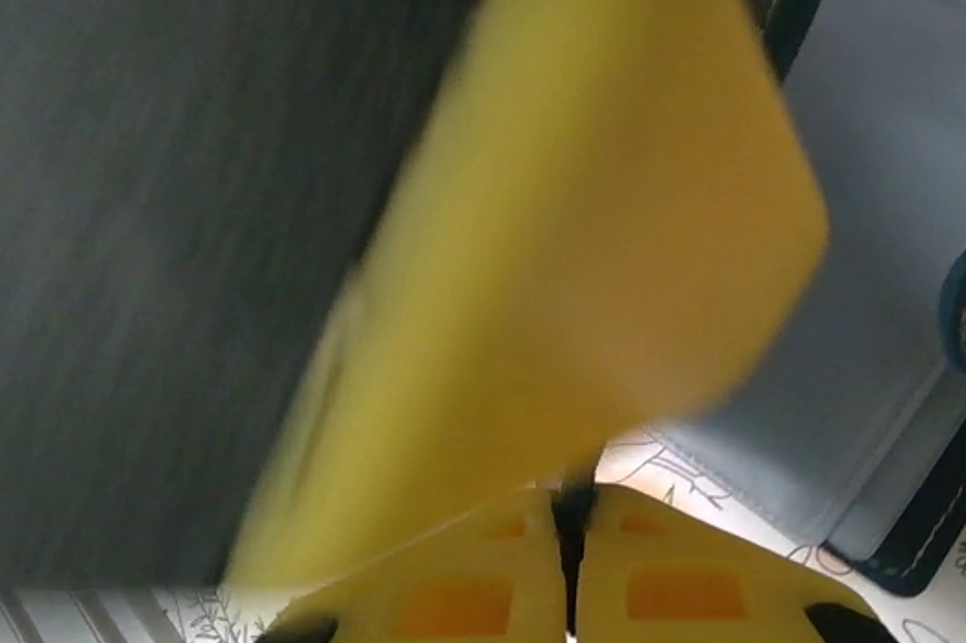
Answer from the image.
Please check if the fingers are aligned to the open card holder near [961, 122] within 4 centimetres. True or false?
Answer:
False
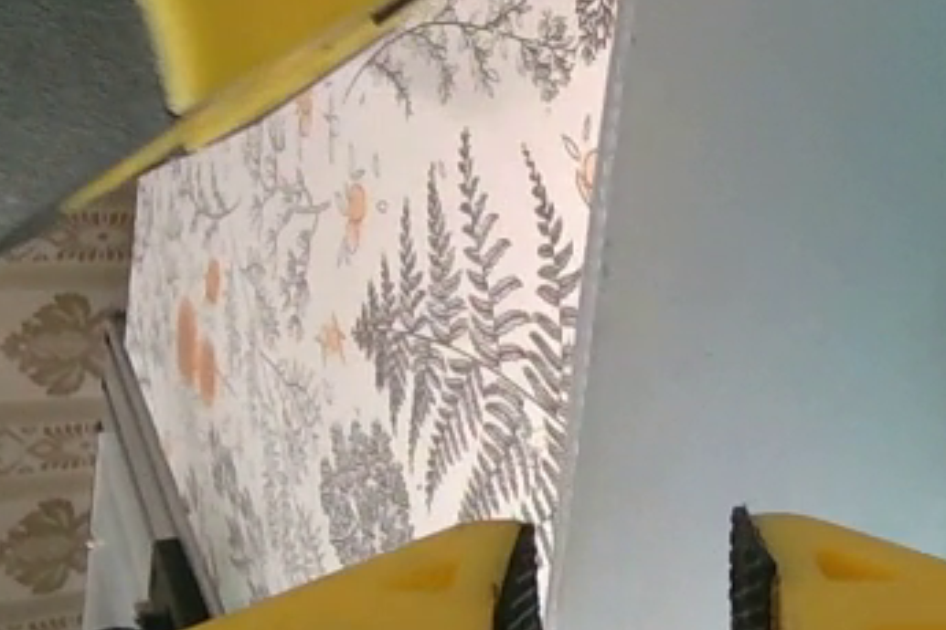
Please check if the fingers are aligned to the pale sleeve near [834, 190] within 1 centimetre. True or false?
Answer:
False
